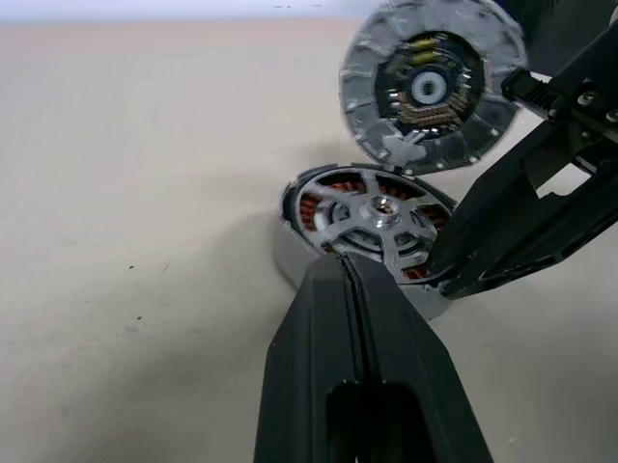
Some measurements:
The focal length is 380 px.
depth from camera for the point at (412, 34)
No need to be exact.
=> about 15 cm
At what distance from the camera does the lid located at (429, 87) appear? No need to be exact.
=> about 17 cm
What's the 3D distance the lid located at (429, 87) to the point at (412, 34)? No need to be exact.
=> about 2 cm
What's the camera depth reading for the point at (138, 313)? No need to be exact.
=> about 16 cm
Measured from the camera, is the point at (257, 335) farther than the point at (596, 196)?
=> yes
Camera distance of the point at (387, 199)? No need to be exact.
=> about 18 cm
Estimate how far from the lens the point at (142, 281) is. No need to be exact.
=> about 17 cm
